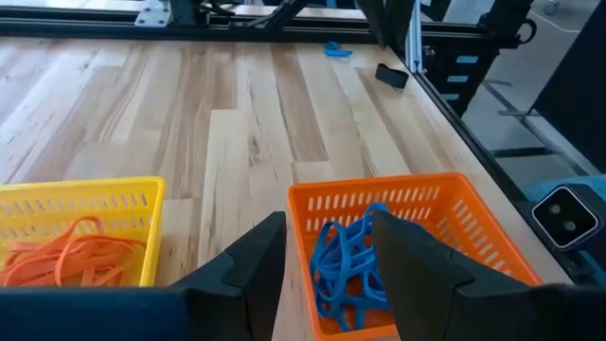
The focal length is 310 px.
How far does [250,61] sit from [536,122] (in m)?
2.168

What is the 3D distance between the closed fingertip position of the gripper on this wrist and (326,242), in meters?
0.154

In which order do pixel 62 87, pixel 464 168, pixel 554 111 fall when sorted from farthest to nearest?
pixel 554 111
pixel 62 87
pixel 464 168

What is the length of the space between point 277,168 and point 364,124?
13.6 centimetres

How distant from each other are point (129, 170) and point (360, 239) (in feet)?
0.775

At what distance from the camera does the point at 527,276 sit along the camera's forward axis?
200mm

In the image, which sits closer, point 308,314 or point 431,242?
point 431,242

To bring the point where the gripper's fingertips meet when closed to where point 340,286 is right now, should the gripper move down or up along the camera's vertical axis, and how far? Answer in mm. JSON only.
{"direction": "down", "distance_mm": 56}

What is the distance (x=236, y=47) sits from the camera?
0.514 metres

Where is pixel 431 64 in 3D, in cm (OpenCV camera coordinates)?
(25.1, -21.5, 60.8)

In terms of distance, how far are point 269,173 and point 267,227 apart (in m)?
0.233

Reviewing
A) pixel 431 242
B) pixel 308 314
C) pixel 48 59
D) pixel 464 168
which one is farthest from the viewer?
pixel 48 59

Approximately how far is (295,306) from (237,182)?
135 mm

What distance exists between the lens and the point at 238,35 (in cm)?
52.3

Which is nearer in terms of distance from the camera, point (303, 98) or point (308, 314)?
point (308, 314)

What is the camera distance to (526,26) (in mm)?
619

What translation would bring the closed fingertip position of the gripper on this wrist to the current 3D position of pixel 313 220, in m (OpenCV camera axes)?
(-0.003, 0.020, 0.146)

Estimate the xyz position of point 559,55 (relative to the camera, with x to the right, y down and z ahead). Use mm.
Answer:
(2319, -1073, 2770)

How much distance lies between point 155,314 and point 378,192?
0.230m

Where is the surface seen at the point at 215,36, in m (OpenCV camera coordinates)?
(-0.152, -0.232, 0.518)

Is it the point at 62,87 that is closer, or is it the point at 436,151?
the point at 436,151

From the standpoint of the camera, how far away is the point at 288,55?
50.9 cm

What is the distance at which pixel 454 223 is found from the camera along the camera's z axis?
10.26 inches

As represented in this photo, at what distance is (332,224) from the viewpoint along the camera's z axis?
0.250m

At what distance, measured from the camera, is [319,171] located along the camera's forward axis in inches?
12.94

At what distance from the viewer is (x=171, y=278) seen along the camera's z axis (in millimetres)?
234

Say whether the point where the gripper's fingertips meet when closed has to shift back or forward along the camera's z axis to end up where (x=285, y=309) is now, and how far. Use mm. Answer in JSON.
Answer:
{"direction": "forward", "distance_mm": 116}
